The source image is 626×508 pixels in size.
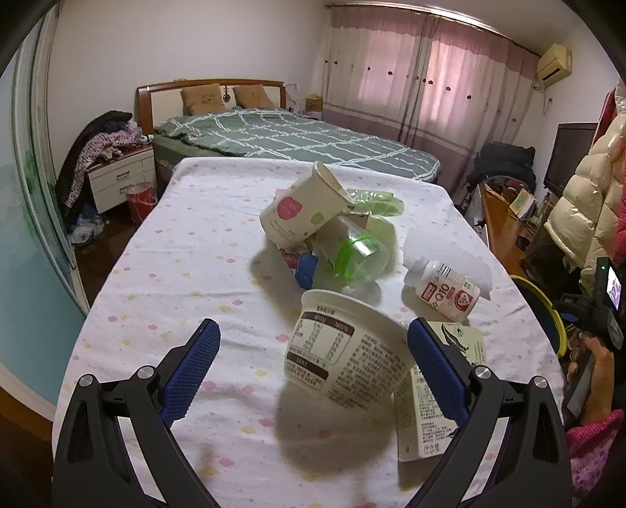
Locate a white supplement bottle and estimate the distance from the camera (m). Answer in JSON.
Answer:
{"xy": [446, 289], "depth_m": 0.222}

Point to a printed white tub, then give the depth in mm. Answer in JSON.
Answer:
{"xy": [344, 360], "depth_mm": 113}

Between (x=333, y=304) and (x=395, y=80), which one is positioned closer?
(x=333, y=304)

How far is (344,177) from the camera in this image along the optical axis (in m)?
0.480

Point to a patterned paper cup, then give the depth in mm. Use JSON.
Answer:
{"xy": [301, 211], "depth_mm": 222}

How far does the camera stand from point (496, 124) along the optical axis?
1.957 meters

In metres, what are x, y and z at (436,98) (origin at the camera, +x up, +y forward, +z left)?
(1.997, 2.222, -1.589)

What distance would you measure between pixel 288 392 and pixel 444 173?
10.339 feet

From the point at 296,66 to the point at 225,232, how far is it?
3534 millimetres

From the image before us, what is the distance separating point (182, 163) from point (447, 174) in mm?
3009

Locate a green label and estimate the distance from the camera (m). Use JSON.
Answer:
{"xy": [348, 252], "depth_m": 0.243}

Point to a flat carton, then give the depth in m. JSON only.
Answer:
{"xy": [430, 414], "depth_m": 0.127}

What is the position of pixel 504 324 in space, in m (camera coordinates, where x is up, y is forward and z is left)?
(-0.092, 0.238, -0.264)

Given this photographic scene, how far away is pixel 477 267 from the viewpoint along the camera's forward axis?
0.298 metres

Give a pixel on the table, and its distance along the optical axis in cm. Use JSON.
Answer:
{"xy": [188, 250], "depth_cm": 26.5}

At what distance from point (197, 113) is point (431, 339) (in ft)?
7.913

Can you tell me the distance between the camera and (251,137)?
1.496 m

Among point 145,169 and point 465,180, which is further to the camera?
point 465,180

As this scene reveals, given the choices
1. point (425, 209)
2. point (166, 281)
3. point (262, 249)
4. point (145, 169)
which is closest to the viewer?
point (166, 281)

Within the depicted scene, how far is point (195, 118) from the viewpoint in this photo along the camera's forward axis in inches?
65.34

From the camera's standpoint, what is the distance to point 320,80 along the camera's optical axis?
2.922 m

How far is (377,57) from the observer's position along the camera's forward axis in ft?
7.639

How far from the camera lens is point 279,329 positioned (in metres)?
0.206
